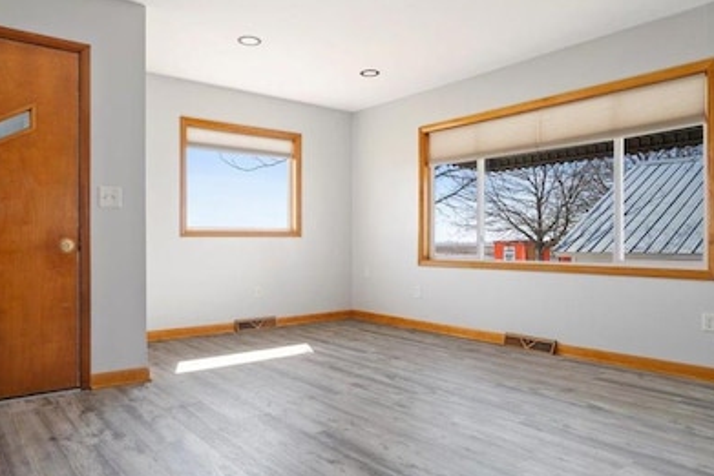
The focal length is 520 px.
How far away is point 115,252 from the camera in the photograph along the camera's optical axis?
3.38 metres

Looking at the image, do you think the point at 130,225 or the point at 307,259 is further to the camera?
the point at 307,259

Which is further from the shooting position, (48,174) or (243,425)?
(48,174)

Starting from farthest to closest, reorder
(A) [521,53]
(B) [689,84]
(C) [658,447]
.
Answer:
(A) [521,53], (B) [689,84], (C) [658,447]

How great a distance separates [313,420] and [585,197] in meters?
3.10

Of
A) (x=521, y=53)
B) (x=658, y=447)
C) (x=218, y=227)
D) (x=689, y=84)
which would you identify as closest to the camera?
(x=658, y=447)

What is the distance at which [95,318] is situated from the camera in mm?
3290

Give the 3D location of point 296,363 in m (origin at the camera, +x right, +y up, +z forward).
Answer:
(-0.47, -0.97, 3.99)

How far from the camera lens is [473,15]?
3703mm

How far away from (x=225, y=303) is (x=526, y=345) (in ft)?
9.69

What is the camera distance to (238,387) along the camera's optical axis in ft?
11.0

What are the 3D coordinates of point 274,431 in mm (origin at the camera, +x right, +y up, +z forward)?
(-408, -956, 2572)

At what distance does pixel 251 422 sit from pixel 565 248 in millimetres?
3191

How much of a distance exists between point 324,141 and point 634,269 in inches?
143

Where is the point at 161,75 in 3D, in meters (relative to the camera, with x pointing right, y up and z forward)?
(-1.88, 1.56, 4.96)

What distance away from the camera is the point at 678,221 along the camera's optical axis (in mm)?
3993

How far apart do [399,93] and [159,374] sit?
374 cm

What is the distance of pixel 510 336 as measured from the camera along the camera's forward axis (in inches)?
185

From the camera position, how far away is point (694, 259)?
12.7 ft

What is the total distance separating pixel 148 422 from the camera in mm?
2684

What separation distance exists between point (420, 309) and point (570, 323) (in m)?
1.68

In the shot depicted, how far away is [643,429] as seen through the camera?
8.65 ft

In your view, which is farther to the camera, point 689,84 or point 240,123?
point 240,123
